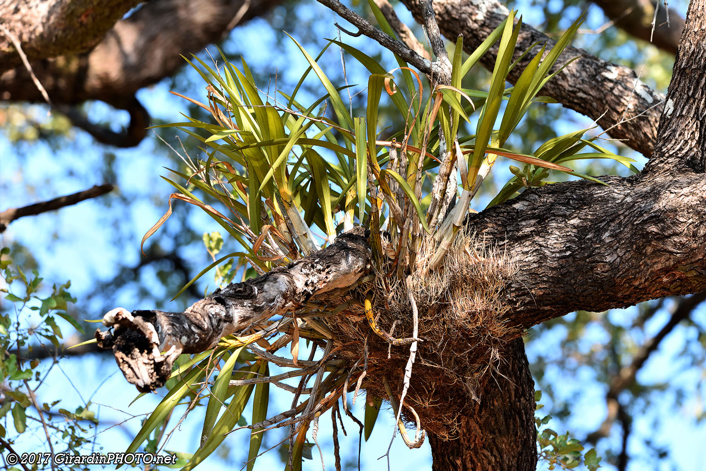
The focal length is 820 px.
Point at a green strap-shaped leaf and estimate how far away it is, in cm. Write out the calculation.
Pixel: (493, 98)
Endpoints: (468, 188), (513, 11)
Size in pixels = √((513 − 468)² + (188 − 11)²) = 183 px
Actual size ≈ 26.6 cm
Depth = focal length × actual size / size in pixels = 820 × 26.6 / 183 = 119.2 cm
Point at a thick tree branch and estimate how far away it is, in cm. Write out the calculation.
Pixel: (227, 310)
Endpoints: (115, 356), (369, 251)
Size in pixels = √((369 − 115)² + (356 − 251)²) = 275 px
Actual size ≈ 32.5 cm
Depth = focal length × actual size / size in pixels = 820 × 32.5 / 275 = 96.9 cm
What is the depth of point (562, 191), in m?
1.325
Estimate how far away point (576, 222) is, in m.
1.263
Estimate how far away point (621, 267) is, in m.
1.183
